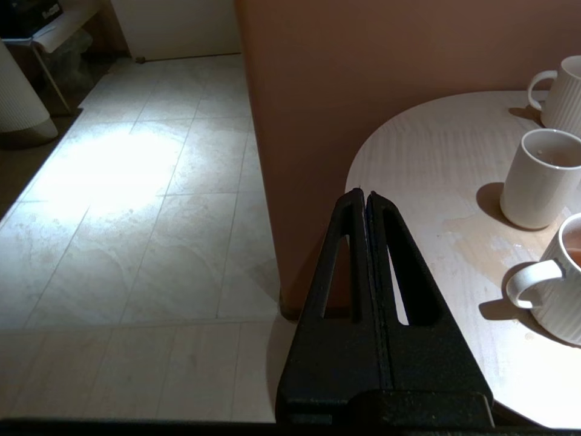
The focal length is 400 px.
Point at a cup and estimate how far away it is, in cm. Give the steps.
Location: (540, 180)
Edge pixels: (518, 226), (565, 132)
Apparent size = √((565 − 518)² + (226 − 132)²) = 105 px
Real size ≈ 11.8 cm
Distance = focal length × real size / apparent size = 400 × 11.8 / 105 = 45.0 cm
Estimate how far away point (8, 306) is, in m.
1.259
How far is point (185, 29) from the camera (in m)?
2.564
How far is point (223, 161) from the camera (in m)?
1.797
